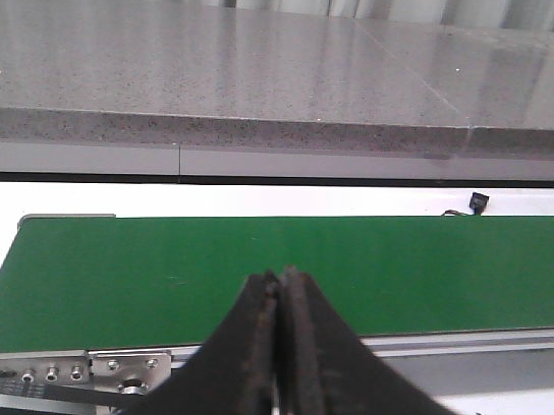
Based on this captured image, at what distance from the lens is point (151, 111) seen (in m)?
0.585

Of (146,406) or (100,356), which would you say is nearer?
(146,406)

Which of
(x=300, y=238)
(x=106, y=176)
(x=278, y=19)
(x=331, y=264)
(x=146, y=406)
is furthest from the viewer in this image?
(x=278, y=19)

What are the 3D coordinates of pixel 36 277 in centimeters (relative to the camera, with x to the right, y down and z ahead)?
(-17.9, 5.2, 37.5)

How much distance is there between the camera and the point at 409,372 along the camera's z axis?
16.64 inches

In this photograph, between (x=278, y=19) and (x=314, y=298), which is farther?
(x=278, y=19)

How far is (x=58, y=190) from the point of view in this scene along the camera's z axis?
0.600 m

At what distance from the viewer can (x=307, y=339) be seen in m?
0.087

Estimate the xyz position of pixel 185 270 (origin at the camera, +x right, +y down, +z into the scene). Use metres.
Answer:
(-0.072, 0.050, 0.399)

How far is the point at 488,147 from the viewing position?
26.53 inches

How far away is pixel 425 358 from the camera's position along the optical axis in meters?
0.435

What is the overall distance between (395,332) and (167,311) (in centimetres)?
16.5

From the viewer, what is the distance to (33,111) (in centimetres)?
55.9

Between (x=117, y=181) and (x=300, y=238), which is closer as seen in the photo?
(x=300, y=238)

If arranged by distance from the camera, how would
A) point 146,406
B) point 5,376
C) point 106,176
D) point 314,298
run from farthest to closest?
point 106,176 > point 5,376 > point 314,298 > point 146,406

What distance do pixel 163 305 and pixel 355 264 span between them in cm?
16.2

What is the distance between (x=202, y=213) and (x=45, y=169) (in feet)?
0.662

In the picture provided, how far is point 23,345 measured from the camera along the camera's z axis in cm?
32.2

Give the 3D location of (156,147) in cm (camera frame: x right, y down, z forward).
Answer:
(-14.8, -7.3, 61.3)

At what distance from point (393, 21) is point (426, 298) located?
0.973 metres

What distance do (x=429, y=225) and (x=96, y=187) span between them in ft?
1.286

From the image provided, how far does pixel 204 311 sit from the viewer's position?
1.191 ft

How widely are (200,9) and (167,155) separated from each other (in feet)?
1.958
